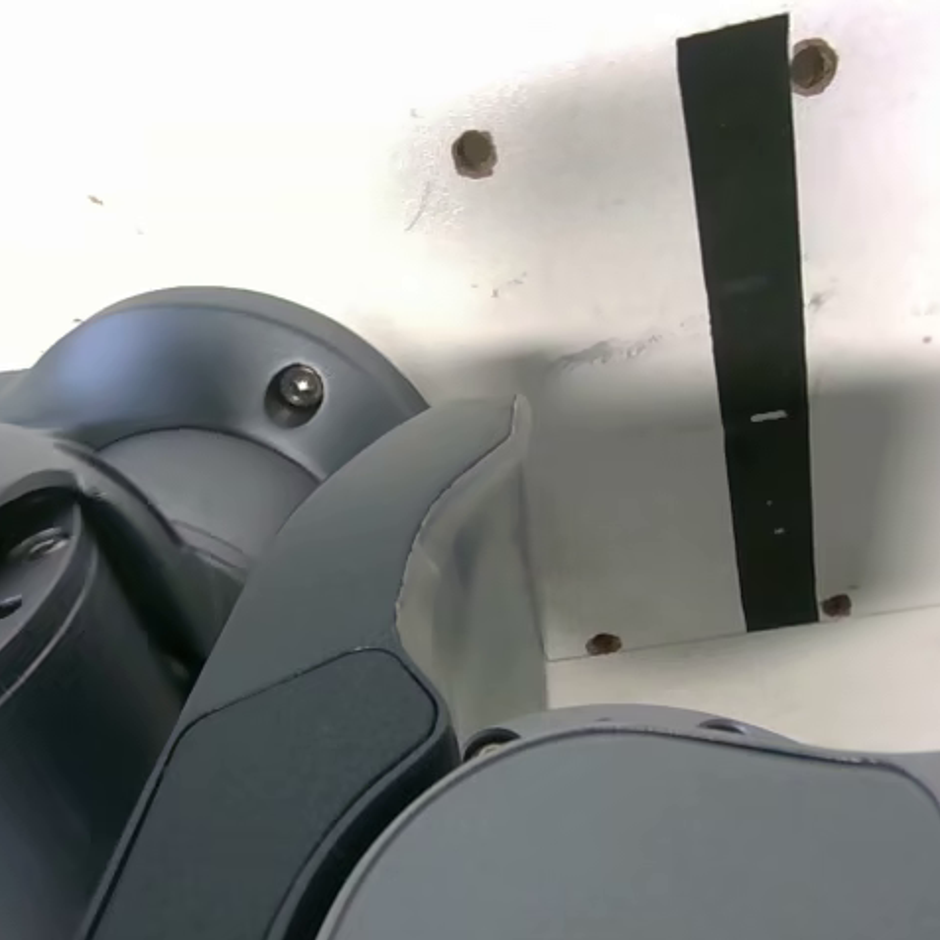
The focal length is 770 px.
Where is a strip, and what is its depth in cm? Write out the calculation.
Location: (753, 335)
Opposite edges: (710, 325), (805, 320)
Apparent size = √((805 − 710)² + (325 − 320)²) = 95 px
Actual size ≈ 2.0 cm
Depth = focal length × actual size ÷ apparent size = 770 × 2.0 ÷ 95 = 16.2 cm
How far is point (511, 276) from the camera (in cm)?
16.2
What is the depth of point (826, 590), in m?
0.207
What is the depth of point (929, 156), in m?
0.148
